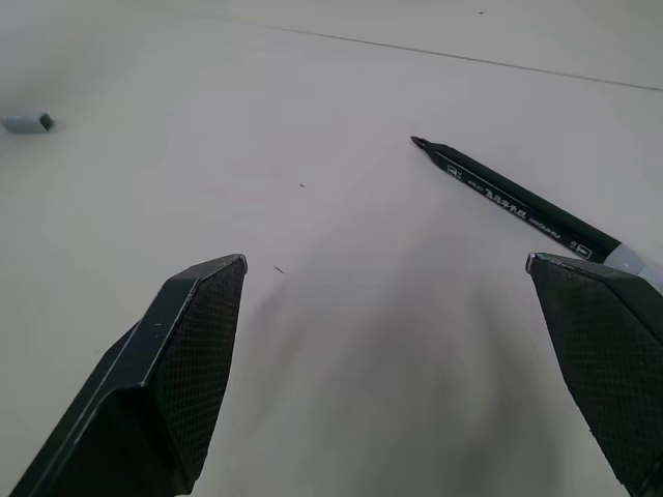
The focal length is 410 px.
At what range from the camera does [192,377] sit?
0.068m

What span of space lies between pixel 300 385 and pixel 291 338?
0.71 inches

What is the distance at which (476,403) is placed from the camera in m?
0.127

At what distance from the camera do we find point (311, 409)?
13.1cm

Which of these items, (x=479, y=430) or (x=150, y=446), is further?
(x=479, y=430)

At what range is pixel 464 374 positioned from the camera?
0.438 ft

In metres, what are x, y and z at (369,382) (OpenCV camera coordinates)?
(0.014, 0.045, 0.136)

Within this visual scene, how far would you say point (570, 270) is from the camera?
0.277ft

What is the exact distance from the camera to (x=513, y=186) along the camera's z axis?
171 mm

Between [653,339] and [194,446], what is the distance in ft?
0.245

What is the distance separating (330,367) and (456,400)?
4.2cm

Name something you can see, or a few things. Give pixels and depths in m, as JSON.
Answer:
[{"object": "marker", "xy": [512, 203], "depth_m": 0.171}]

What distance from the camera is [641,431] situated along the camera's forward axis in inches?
2.51

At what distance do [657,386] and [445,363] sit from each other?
0.079 meters

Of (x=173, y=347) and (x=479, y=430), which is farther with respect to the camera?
(x=479, y=430)

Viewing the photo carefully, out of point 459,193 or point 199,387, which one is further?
point 459,193

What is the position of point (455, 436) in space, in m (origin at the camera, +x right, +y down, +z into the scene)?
(0.039, 0.057, 0.122)

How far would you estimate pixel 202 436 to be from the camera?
0.235 feet
